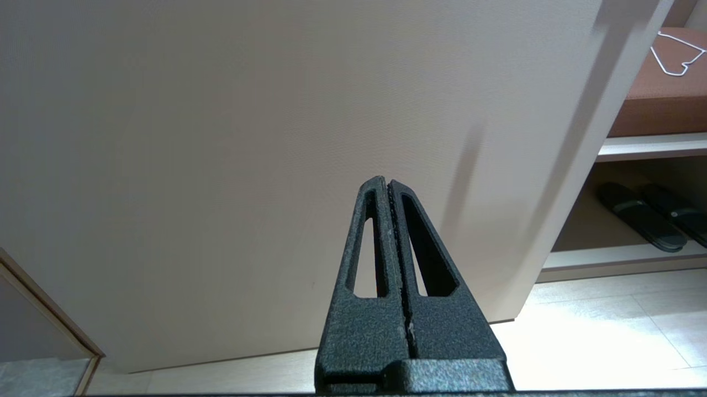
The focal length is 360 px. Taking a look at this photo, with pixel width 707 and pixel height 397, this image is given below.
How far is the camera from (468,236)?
667 mm

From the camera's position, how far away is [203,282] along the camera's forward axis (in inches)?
24.99

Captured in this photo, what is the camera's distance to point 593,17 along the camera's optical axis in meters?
0.439

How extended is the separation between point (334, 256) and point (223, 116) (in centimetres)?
30.7

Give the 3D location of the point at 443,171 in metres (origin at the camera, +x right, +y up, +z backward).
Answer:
(0.140, 0.051, -0.558)

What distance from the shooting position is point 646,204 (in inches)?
42.36

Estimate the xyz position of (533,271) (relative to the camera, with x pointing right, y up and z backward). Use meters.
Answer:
(0.390, -0.144, -0.774)

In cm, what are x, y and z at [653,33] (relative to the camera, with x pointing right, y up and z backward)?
(39.3, 22.4, -46.4)

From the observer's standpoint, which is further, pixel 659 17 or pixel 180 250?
pixel 180 250

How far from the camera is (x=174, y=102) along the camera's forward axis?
0.426 metres

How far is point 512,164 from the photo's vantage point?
56.9 centimetres

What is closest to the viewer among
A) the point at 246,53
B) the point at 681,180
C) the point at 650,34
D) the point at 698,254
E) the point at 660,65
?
the point at 246,53

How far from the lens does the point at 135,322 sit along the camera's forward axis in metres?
0.680

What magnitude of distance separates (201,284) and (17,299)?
0.318 metres

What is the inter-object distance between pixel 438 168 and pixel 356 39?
23.2cm

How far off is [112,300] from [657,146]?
1.100 meters

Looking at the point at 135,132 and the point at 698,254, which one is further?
the point at 698,254

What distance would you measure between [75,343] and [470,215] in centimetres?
82.9

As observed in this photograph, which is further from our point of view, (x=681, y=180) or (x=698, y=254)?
(x=681, y=180)

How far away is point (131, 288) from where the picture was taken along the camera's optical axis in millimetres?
619

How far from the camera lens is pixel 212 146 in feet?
1.543

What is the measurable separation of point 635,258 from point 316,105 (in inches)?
40.15

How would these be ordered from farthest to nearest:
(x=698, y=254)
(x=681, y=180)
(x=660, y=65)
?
(x=681, y=180) > (x=698, y=254) > (x=660, y=65)
